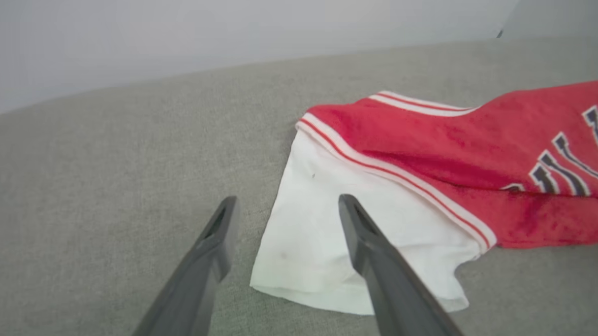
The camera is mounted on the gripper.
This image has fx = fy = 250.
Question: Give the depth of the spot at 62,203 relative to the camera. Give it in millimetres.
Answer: 202

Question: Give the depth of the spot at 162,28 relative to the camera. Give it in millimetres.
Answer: 381

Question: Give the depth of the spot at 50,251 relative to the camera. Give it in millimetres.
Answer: 178

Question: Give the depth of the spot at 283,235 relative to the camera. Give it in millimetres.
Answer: 183

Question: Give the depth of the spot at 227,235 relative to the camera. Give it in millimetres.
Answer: 82

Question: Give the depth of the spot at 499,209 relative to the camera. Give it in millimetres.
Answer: 204

